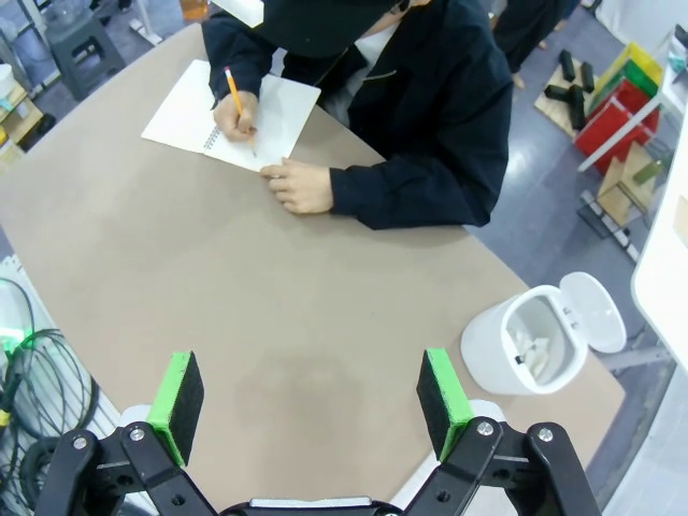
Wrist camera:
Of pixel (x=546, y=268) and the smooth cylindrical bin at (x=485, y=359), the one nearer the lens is the smooth cylindrical bin at (x=485, y=359).
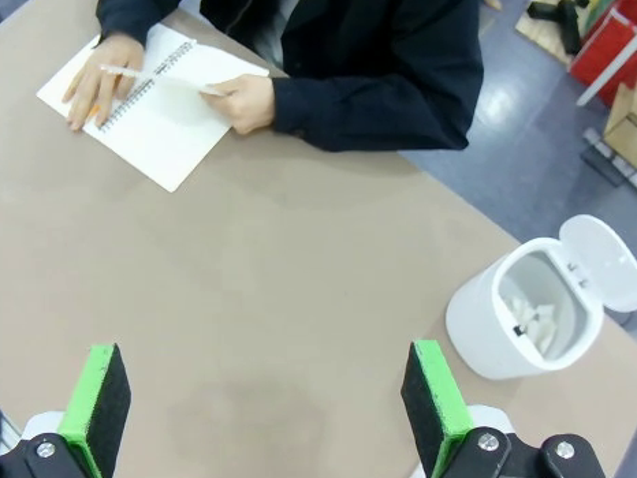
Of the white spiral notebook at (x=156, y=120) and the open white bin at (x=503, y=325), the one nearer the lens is the open white bin.
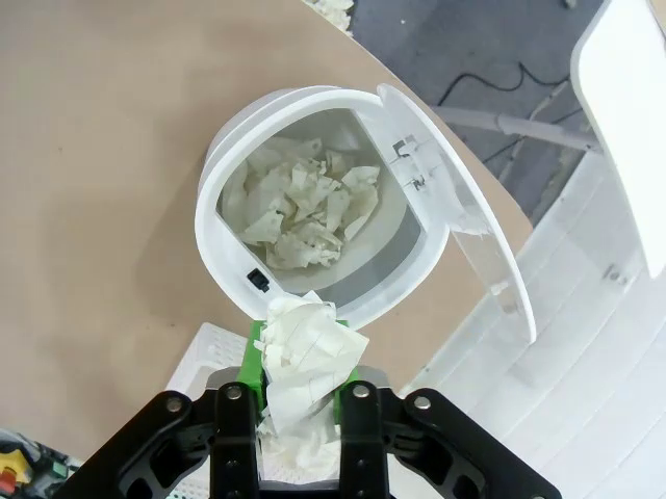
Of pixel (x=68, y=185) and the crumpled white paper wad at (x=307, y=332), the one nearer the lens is the crumpled white paper wad at (x=307, y=332).
